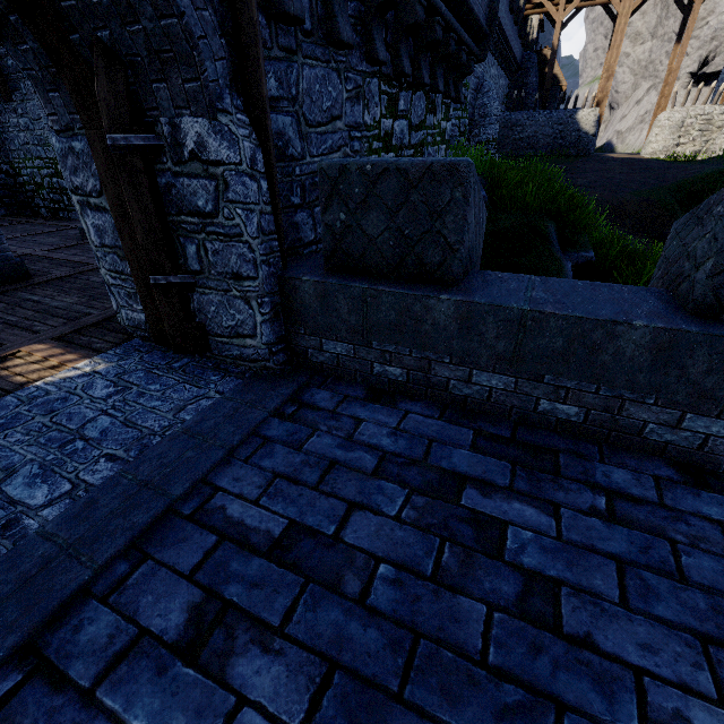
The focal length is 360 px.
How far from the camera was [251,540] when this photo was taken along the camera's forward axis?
227 cm

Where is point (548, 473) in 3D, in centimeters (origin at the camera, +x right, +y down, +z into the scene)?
(138, 83, 268)

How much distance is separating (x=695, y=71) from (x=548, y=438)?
65.1m

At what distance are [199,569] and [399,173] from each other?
10.2ft

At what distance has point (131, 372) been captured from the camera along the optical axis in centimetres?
396

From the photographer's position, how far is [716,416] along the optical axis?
2.53 metres

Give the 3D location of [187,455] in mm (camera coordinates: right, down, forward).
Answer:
(-1370, 732, 2838)

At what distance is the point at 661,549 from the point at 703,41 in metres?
66.0

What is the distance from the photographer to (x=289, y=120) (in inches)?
141

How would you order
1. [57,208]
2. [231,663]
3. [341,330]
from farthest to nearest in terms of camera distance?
1. [57,208]
2. [341,330]
3. [231,663]

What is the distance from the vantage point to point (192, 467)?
2.72 meters

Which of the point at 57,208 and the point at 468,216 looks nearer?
the point at 468,216

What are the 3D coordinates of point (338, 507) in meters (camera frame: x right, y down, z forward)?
(-0.16, 0.98, 2.45)

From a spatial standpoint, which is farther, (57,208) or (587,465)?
(57,208)

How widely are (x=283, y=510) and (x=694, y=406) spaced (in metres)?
2.96

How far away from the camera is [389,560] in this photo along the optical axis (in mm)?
2143

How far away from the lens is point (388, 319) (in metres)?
3.28

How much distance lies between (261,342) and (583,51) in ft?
347

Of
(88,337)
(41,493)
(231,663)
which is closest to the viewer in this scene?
(231,663)

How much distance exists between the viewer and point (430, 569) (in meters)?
2.07

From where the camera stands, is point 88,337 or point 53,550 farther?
point 88,337

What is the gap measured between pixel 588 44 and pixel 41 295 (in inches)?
4084

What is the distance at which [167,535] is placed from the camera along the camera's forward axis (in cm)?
228
